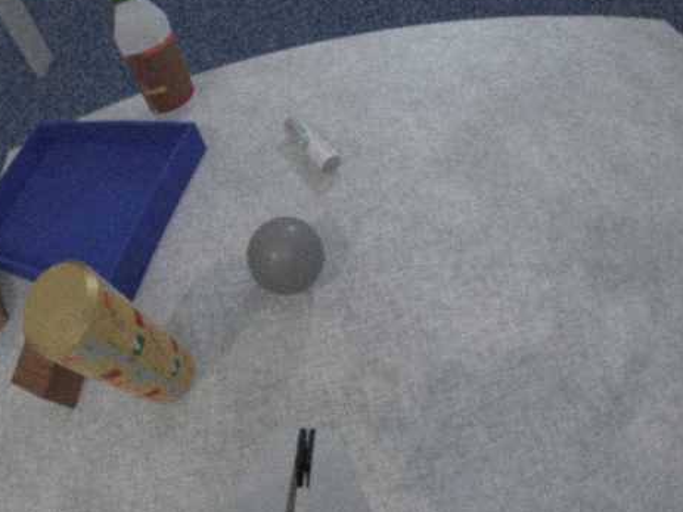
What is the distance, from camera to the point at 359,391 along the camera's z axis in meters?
0.274

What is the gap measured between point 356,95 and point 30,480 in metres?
0.485

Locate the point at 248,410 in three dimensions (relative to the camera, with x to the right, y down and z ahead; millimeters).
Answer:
(-65, 108, 271)

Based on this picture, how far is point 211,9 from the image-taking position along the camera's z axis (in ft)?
6.022

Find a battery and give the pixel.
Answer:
[311,143]

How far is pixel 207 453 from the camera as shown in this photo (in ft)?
0.844

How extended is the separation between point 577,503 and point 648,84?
0.512m

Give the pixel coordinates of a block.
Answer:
(47, 378)

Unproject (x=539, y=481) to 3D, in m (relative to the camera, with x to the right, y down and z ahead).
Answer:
(0.135, 0.152, 0.231)

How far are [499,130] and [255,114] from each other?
9.89 inches

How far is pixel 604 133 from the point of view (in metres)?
0.377

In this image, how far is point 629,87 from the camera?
1.365 ft

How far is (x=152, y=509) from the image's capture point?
0.776ft

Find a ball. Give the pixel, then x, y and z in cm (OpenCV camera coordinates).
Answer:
(285, 256), at (-3.6, 0.0, 26.9)

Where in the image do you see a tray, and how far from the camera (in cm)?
(87, 198), 37.8 cm

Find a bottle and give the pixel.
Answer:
(152, 53)

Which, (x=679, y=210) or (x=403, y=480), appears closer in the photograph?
(x=403, y=480)

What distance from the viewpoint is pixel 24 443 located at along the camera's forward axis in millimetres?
259

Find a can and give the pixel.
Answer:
[103, 335]

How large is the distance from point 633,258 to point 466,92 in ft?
0.794

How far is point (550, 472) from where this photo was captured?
0.233 metres
